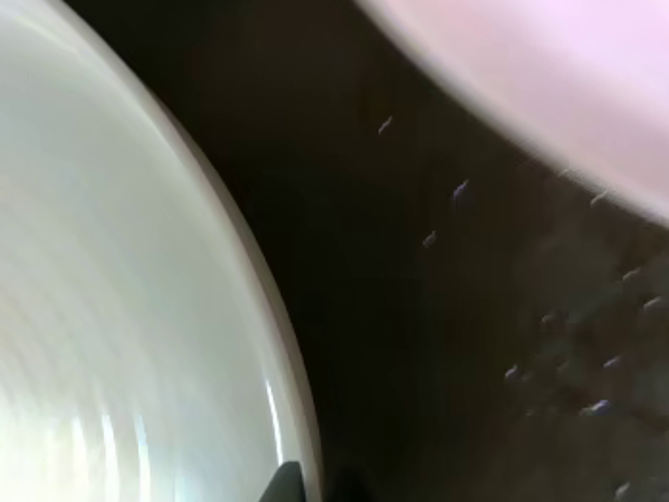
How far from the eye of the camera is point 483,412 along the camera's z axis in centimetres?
10.0

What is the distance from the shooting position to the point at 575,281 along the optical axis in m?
0.094

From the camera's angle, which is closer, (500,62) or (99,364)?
(500,62)

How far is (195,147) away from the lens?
0.367ft

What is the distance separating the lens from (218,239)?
4.34 inches

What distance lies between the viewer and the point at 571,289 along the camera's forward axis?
9.4cm

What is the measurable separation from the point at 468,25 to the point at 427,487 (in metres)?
0.074

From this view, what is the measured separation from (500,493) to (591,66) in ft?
0.219

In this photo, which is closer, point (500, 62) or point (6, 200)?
point (500, 62)

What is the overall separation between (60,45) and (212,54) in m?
0.033

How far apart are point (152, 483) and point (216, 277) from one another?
4.4 cm

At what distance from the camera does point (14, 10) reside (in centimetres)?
12.0

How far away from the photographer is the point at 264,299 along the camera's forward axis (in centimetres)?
10.9

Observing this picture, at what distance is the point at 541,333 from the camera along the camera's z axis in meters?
0.096

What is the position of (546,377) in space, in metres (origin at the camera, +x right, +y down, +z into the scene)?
(0.033, 0.020, 0.096)

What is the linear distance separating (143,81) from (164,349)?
50 mm

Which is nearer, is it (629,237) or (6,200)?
(629,237)

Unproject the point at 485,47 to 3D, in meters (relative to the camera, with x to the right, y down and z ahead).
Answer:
(0.022, -0.030, 0.094)

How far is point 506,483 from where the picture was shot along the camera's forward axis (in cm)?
10.0

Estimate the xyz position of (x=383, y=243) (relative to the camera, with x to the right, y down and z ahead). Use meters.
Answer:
(0.008, -0.001, 0.103)
